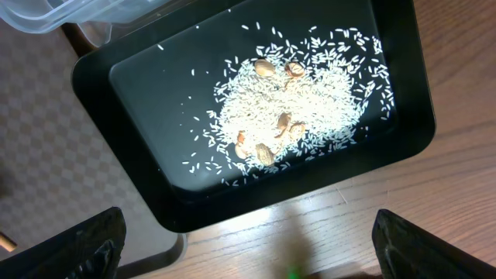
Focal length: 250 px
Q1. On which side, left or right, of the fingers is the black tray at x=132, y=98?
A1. Left, judging by the image.

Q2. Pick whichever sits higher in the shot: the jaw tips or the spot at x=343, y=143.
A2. In the shot, the spot at x=343, y=143 appears higher than the jaw tips.

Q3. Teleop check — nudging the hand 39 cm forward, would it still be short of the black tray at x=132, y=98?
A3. no

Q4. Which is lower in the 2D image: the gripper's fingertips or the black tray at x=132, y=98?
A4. In the 2D image, the gripper's fingertips appear lower than the black tray at x=132, y=98.

